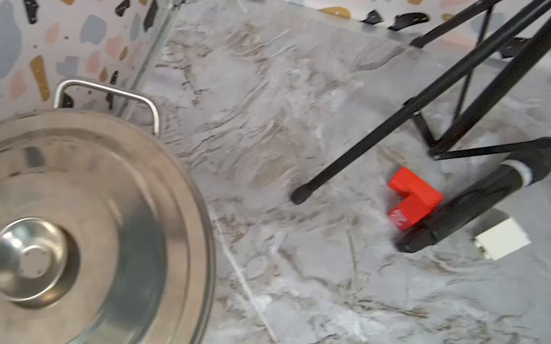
Question: Are the camera and point (24, 70) more than 80 cm apart? Answer yes or no.
Answer: No.

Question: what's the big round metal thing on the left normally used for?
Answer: cooking food

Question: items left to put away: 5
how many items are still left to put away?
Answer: there are 5 items left to put away.

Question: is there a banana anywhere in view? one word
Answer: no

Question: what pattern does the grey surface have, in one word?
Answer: marble

